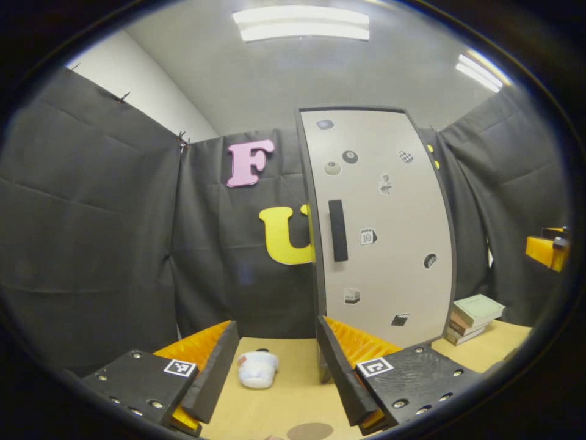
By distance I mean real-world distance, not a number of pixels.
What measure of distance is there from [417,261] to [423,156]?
1.048 ft

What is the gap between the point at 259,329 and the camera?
0.835 m

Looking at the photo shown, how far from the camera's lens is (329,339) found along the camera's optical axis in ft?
0.345

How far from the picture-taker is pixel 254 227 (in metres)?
0.967

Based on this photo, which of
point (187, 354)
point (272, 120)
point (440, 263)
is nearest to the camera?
point (187, 354)

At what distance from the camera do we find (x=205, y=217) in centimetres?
98.9

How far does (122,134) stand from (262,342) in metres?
1.421

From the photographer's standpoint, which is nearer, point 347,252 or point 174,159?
point 347,252

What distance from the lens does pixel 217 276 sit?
900mm

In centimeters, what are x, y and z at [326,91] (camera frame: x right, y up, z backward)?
(45.0, 177.7, -189.2)

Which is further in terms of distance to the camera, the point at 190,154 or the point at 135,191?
the point at 190,154

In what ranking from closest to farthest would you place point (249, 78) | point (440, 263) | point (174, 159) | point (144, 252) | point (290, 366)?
point (440, 263) → point (290, 366) → point (144, 252) → point (174, 159) → point (249, 78)

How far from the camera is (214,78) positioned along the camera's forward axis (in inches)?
61.34

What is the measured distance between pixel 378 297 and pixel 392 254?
11.5cm

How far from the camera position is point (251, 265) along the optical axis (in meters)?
0.912

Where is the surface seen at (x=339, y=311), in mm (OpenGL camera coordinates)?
(111, -235, -393)

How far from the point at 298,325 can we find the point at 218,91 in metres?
2.765

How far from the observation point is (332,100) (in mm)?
2034

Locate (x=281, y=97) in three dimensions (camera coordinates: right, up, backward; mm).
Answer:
(-105, 1767, -2026)

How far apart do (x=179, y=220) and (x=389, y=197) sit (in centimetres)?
103.9

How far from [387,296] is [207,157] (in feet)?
4.146

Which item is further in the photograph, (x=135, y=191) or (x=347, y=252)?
(x=135, y=191)

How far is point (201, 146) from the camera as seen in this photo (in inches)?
45.97
